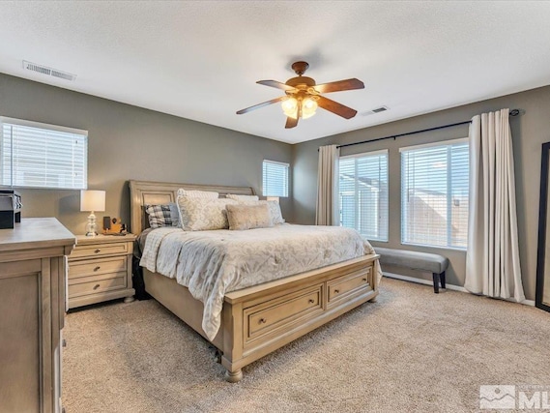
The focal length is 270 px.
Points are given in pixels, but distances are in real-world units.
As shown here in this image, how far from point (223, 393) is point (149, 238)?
2.03 m

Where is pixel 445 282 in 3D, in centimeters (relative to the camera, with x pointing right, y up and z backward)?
(243, -109, -389)

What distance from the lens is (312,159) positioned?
18.7 ft

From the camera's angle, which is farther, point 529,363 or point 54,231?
point 529,363

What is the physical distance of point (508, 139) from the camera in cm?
330

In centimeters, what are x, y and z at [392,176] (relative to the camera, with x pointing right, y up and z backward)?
(195, 49, -448)

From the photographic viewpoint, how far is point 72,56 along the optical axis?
2502mm

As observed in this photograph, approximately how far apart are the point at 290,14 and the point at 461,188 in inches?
131

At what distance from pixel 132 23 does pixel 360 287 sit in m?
3.26

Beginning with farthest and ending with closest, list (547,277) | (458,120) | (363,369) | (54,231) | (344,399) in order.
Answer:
(458,120) → (547,277) → (363,369) → (344,399) → (54,231)

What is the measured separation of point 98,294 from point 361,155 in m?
4.44

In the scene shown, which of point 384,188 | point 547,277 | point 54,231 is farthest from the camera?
point 384,188

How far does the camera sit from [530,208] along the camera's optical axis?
3265 mm

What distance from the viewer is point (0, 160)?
112 inches

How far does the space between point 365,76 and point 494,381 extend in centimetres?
284

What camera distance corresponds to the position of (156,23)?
2.06 meters

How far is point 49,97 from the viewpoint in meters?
3.13

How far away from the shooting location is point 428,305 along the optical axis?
126 inches

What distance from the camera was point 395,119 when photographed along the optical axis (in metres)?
4.37

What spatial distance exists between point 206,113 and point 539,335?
4.59 meters

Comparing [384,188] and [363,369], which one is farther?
[384,188]

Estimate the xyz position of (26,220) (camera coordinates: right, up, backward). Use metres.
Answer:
(-1.53, -0.08, -1.63)

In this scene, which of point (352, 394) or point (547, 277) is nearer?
point (352, 394)
